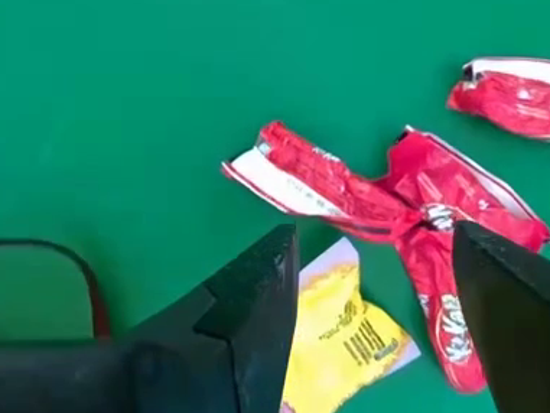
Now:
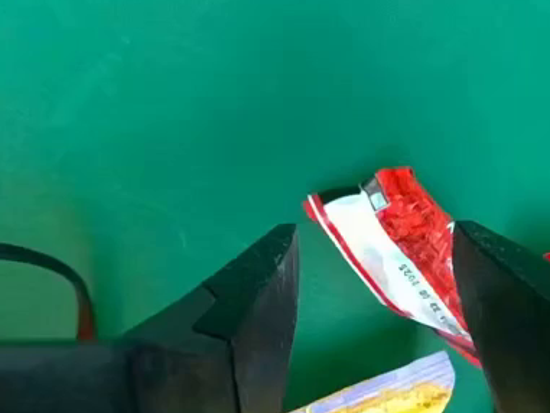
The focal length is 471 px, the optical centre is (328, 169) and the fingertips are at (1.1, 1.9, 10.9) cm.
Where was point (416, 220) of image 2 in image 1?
[291, 152]
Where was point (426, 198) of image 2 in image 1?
[294, 136]
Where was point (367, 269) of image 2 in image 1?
[270, 194]
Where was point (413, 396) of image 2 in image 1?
[333, 274]
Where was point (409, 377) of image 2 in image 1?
[326, 263]
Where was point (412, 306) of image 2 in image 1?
[304, 208]
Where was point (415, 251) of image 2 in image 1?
[296, 171]
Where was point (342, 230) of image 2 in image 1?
[248, 175]
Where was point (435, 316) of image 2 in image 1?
[322, 210]
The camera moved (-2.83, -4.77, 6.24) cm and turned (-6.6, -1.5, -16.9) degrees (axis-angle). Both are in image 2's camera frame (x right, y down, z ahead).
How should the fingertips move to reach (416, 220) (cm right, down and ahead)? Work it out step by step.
Same point in image 1: (291, 152)
Lens distortion: small
Corrected for the turn = (291, 152) rotated by (6.6, 1.5, 16.9) degrees = (317, 90)
Shift in y = 90 − 220 = -130 px
Pixels from centre = 90 − 169 = -79 px
Depth = (focal length × move down − pixels from centre × move ahead) ÷ shift = (471 × (-4.77) − (-79) × 6.24) ÷ (-130) = (-2246.67 − (-492.96)) ÷ (-130) = -1753.71 ÷ (-130) = 13.5 cm
Right of the camera = (x − centre x) × depth ÷ focal length = (416 − 328) × 13.5 ÷ 471 = 2.5 cm
Down from the camera = (y − centre y) × depth ÷ focal length = (220 − 169) × 13.5 ÷ 471 = 1.5 cm
Offset = (right, down, depth) − fingertips = (2.5, 1.5, 13.5) − (1.1, 1.9, 10.9) = (1.4, -0.4, 2.6) cm
Would the fingertips close on that exact spot? no
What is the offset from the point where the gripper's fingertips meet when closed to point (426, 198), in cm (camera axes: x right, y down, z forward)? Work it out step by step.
Same point in image 1: (294, 136)
Lens distortion: small
Corrected for the turn = (294, 136) rotated by (6.6, 1.5, 16.9) degrees = (325, 75)
Shift in y = 75 − 198 = -123 px
Pixels from centre = 75 − 169 = -94 px
Depth = (focal length × move down − pixels from centre × move ahead) ÷ shift = (471 × (-4.77) − (-94) × 6.24) ÷ (-123) = (-2246.67 − (-586.56)) ÷ (-123) = -1660.11 ÷ (-123) = 13.5 cm
Right of the camera = (x − centre x) × depth ÷ focal length = (426 − 328) × 13.5 ÷ 471 = 2.8 cm
Down from the camera = (y − centre y) × depth ÷ focal length = (198 − 169) × 13.5 ÷ 471 = 0.8 cm
Offset = (right, down, depth) − fingertips = (2.8, 0.8, 13.5) − (1.1, 1.9, 10.9) = (1.7, -1.1, 2.6) cm
Would the fingertips close on that exact spot? no
